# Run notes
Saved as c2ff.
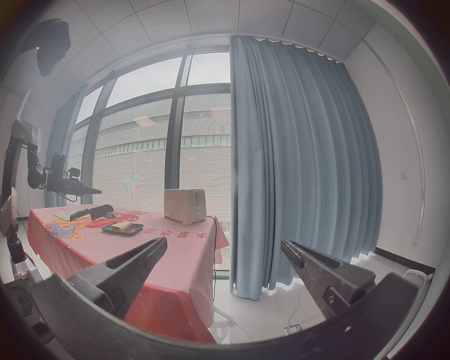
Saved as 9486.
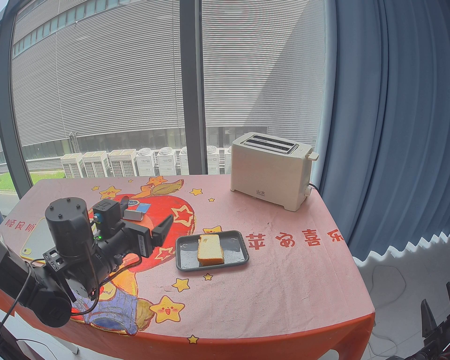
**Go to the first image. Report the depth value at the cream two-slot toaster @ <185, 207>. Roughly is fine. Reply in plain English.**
The cream two-slot toaster @ <185, 207> sits 53cm from the camera.

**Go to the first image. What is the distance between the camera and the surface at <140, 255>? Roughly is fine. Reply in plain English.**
Along the camera's viewing axis, the surface at <140, 255> is 6cm out.

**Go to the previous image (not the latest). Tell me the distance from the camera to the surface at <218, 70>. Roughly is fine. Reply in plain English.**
The estimated depth of the surface at <218, 70> from the camera is 117cm.

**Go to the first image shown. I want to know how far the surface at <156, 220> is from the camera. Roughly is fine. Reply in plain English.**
Seen from the camera, the surface at <156, 220> lies at a depth of 56cm.

